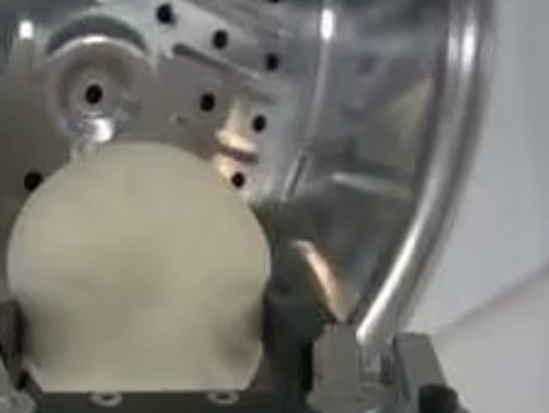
Input: nearer the camera? the spot at pixel [276, 37] or the spot at pixel [423, 306]
Output: The nearer one is the spot at pixel [276, 37].
Input: How far into the scene is the spot at pixel [518, 328], counting from the camera?
Output: About 62.7cm.
Input: What's the z-distance of the spot at pixel [481, 284] from the camera?
Output: Roughly 63.0cm.
